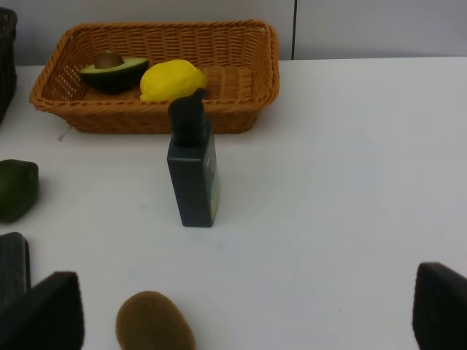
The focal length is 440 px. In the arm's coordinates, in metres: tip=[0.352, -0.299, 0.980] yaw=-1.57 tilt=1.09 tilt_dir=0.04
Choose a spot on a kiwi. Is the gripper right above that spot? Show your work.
Kiwi: pixel (155, 322)
Spot straight below the gripper: below the picture
Offset right in the picture ≈ -0.084 m
Offset up in the picture ≈ 0.086 m
Picture right, in the arm's axes = (cos(yaw), sin(yaw)) = (cos(-1.57), sin(-1.57)) = (0.001, -1.000)
Picture up, in the arm's axes = (-sin(yaw), cos(yaw)) = (1.000, 0.001)
Move = offset right × picture right + offset up × picture up = -0.084 × (0.001, -1.000) + 0.086 × (1.000, 0.001) = (0.086, 0.084) m
Target = tip + move = (0.352, -0.299) + (0.086, 0.084) = (0.438, -0.215) m
Distance to move = √(0.086² + 0.084²) = 0.120 m
Lined up (within 0.02 m)? 0.120 ≥ 0.02, so no
